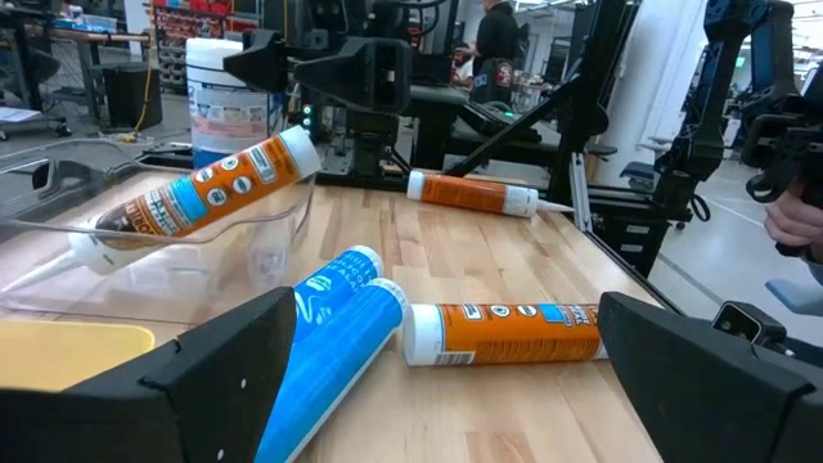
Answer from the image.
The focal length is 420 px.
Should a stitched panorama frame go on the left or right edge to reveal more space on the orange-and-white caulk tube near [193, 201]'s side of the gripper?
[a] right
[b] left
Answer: [b] left
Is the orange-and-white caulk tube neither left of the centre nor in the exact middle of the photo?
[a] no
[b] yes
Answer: [a] no
